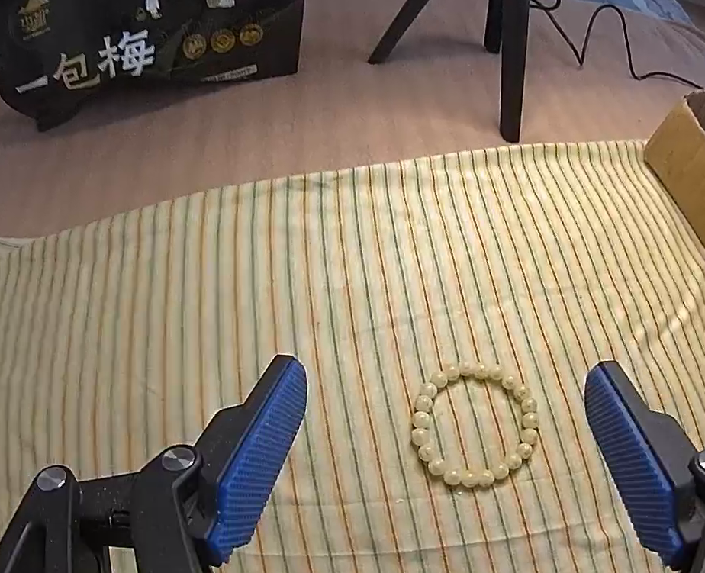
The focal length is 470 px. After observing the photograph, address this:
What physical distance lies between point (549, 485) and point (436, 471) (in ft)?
0.175

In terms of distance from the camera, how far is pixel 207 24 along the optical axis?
10.41 inches

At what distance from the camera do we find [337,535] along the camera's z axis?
17.8 centimetres

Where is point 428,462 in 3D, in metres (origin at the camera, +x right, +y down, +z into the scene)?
(0.030, 0.077, 0.193)

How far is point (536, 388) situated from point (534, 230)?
0.319ft

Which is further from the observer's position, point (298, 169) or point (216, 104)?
point (216, 104)

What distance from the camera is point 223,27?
0.883 feet

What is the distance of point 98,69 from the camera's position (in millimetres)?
250

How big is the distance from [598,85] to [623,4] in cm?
28.9

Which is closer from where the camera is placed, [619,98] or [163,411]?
[163,411]

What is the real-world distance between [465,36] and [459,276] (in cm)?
26.0

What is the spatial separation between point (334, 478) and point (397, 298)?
0.304 ft

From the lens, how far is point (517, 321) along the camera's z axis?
0.230 metres

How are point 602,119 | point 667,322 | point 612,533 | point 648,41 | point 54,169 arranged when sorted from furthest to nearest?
point 648,41 > point 602,119 > point 54,169 > point 667,322 > point 612,533

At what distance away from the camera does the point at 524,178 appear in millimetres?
280

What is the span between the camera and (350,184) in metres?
0.268

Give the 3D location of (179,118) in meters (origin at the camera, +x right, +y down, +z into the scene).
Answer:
(-0.123, -0.111, 0.296)

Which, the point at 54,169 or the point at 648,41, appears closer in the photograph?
the point at 54,169

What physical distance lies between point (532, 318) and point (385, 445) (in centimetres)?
10.1

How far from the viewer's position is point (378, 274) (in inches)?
9.42

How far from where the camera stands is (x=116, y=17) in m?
0.238

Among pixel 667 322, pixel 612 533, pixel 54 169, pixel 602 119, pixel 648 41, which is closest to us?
pixel 612 533

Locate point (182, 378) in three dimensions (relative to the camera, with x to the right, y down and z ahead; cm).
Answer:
(-8.1, 4.3, 20.9)
